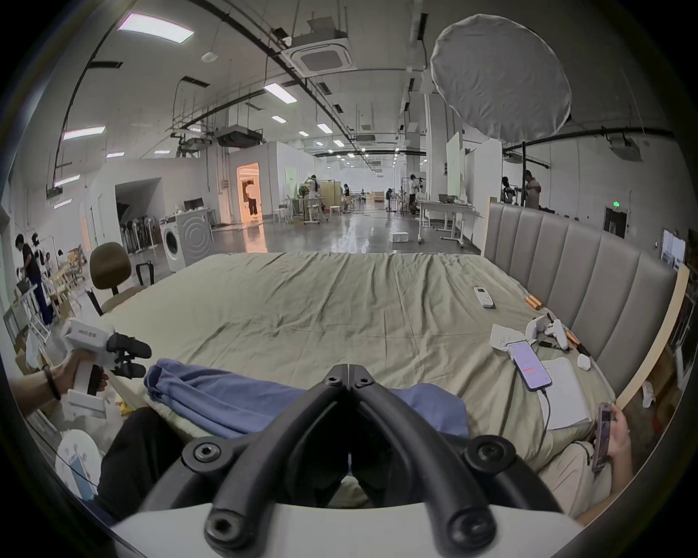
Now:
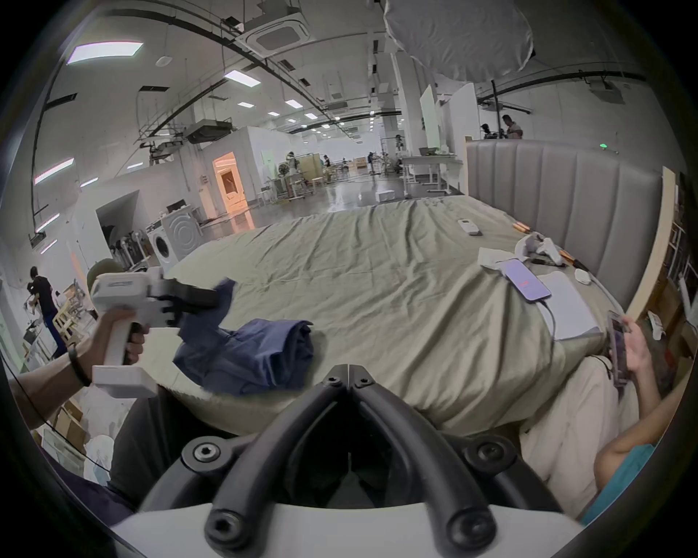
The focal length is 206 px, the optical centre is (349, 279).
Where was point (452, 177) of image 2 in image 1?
[467, 227]
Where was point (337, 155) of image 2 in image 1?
[357, 185]
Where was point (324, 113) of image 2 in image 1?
[351, 143]
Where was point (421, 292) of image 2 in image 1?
[432, 370]
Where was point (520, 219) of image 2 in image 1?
[533, 292]
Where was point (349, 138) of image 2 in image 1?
[370, 171]
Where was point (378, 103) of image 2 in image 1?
[405, 141]
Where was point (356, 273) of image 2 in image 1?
[370, 336]
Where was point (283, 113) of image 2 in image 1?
[312, 135]
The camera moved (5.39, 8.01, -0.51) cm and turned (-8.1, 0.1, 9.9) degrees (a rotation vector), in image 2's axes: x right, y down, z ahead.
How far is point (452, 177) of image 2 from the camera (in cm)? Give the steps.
Same point in image 1: (467, 227)
Lens distortion: too large to triangulate
Estimated depth ~ 326.4 cm
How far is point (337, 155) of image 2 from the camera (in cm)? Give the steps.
Same point in image 1: (357, 185)
Lens distortion: too large to triangulate
Estimated depth ~ 659.3 cm
